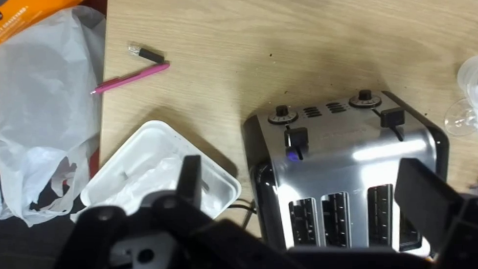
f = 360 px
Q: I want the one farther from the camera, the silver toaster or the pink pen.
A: pink pen
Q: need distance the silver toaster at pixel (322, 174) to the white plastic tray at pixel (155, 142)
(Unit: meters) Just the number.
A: 0.297
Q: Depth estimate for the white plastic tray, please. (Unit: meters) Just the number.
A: 0.637
